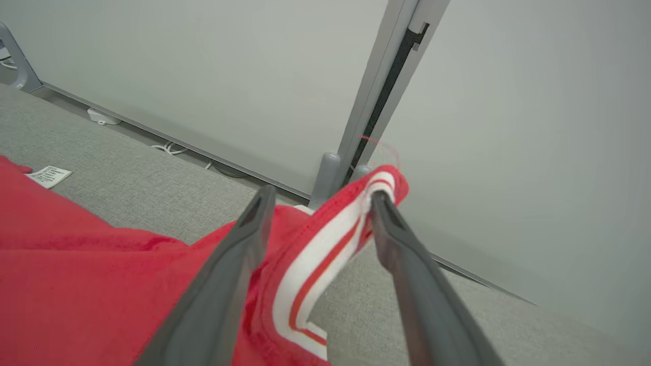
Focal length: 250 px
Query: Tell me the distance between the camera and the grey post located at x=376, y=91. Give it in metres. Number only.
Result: 0.403
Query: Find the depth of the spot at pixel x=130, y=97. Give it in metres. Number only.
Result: 0.587
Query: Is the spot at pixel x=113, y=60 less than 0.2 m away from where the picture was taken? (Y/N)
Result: N
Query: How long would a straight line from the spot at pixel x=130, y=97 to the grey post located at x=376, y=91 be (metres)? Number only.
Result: 0.585
